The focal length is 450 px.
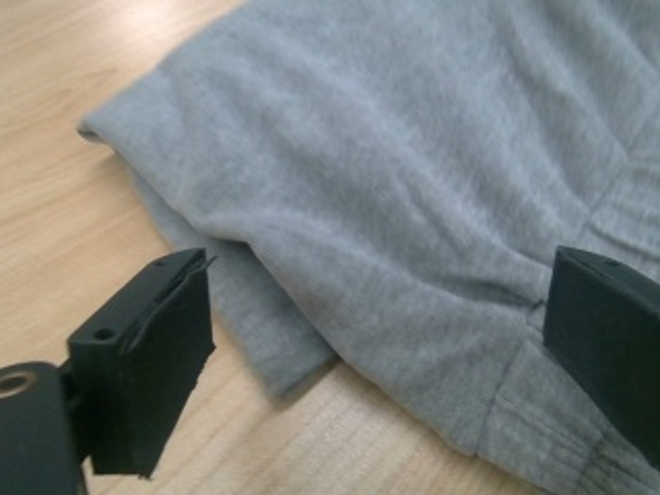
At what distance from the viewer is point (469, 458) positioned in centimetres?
12.0

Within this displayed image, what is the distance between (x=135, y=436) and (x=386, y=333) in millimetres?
64

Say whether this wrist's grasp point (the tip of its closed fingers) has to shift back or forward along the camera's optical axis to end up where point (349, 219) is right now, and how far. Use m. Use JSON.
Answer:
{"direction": "forward", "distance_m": 0.028}

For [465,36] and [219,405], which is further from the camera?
[465,36]

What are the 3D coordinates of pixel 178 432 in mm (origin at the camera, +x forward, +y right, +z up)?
(127, -43, -53)

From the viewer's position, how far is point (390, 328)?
0.113m

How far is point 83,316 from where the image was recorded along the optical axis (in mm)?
151

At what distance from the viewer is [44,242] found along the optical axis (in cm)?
17.1

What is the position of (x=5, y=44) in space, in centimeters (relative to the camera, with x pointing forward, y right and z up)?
(25.9, -18.9, 11.8)

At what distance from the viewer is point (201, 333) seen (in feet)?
0.296

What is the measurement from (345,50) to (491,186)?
0.080 metres

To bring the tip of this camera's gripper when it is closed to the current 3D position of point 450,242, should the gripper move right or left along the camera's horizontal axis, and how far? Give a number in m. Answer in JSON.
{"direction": "right", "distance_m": 0.026}

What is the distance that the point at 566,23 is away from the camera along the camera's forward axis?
0.181 metres

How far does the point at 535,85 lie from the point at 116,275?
170 millimetres

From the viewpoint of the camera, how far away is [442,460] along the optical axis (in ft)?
0.393

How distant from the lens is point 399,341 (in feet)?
0.374

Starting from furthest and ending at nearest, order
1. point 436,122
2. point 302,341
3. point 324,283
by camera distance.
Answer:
point 436,122 > point 302,341 > point 324,283

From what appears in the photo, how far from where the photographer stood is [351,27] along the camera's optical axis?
0.592 feet

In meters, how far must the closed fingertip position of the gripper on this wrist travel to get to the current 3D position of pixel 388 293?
0.007

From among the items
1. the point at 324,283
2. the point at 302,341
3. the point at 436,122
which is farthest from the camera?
the point at 436,122

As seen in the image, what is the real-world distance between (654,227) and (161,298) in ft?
0.459

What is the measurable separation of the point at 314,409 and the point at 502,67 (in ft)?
0.475

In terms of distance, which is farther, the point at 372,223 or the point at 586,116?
the point at 586,116

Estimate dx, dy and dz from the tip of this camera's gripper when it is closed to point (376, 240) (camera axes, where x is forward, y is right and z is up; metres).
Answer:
(0.026, 0.005, 0.010)

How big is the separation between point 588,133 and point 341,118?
89mm

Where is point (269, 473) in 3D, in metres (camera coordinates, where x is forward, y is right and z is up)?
(0.120, -0.016, -0.061)

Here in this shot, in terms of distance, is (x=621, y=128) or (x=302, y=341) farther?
(x=621, y=128)
